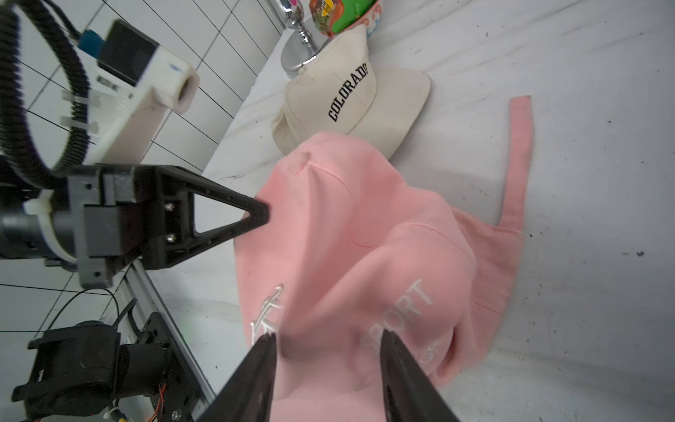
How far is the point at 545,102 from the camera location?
0.237m

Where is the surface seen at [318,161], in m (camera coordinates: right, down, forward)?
(-0.007, -0.033, 0.167)

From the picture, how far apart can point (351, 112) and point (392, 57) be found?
0.131 m

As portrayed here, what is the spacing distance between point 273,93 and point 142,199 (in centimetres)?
45.9

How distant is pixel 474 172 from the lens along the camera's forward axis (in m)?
0.248

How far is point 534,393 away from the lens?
0.170m

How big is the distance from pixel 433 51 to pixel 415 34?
5.5 cm

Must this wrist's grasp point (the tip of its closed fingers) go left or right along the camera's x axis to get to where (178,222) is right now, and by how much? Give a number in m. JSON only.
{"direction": "left", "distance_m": 0.111}

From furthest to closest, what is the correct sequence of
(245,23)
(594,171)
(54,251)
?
(245,23)
(594,171)
(54,251)

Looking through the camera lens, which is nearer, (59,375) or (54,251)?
(54,251)

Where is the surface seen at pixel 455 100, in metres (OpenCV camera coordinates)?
(0.156, -0.127, 0.291)

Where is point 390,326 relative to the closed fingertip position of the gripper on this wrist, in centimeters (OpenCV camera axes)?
(3.1, 0.5, 2.7)

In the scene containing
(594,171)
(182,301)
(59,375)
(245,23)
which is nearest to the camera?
(594,171)

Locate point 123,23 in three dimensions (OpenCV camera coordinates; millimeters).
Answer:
(-130, -110, 149)

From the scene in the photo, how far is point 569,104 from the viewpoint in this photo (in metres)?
0.225

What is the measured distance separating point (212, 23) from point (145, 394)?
69.6 centimetres

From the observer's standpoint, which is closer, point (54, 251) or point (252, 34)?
point (54, 251)

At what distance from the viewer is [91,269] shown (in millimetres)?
134

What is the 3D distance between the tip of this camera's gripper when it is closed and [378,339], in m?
0.038

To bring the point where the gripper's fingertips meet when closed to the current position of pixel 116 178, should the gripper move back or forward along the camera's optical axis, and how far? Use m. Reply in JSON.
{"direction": "forward", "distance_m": 0.039}

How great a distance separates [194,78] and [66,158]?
0.318 feet

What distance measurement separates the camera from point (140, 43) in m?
0.153

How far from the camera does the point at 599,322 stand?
0.166m

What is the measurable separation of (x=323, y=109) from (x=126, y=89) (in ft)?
0.744

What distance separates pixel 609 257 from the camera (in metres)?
0.175

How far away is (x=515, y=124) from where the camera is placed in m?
0.243

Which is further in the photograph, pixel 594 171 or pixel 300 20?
pixel 300 20
